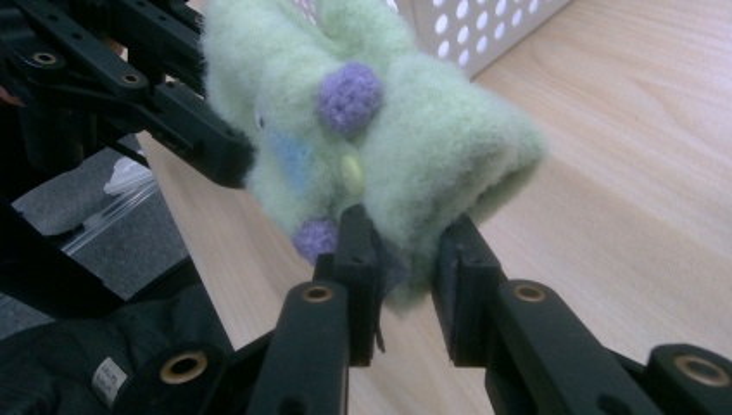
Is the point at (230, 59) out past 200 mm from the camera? no
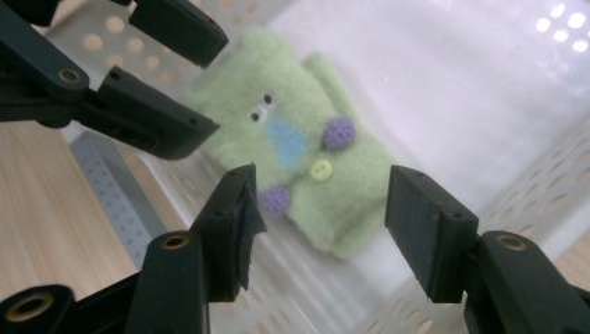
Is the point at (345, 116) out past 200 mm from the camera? no
